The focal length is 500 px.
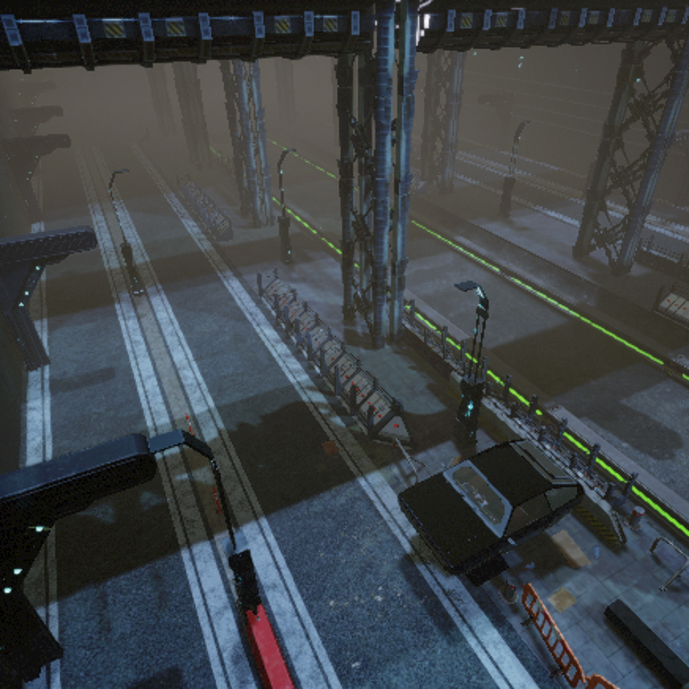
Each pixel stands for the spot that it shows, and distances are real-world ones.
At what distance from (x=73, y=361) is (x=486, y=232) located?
23.3m

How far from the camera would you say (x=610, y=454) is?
15.6 metres

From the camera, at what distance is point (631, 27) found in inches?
705

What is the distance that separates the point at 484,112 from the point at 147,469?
49.3 meters

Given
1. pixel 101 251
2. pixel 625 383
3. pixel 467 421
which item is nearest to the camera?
pixel 467 421

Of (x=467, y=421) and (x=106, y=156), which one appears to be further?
(x=106, y=156)

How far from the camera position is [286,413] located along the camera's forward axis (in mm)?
17072

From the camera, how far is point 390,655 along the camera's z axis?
414 inches

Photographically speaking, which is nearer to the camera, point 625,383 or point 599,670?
point 599,670

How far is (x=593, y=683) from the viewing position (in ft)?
30.6

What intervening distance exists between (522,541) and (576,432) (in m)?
6.68

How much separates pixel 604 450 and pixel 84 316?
21.6m

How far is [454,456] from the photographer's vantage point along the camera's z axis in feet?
50.0

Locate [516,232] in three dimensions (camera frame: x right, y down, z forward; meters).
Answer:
(10.42, -6.72, 30.34)

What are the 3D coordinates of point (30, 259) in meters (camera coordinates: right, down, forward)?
(-10.66, -2.87, 17.61)

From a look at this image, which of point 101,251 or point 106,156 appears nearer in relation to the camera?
point 101,251

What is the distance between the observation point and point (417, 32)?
15329 mm

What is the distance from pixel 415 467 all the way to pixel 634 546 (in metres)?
5.97

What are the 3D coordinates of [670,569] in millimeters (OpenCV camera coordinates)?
(7962, 5501, 11899)

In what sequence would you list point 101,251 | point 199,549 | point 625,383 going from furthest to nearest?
point 101,251 > point 625,383 > point 199,549

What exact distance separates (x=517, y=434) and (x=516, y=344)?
8.25m

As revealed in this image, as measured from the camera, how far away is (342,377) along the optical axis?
18.0 meters

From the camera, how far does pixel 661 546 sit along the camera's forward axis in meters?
12.4
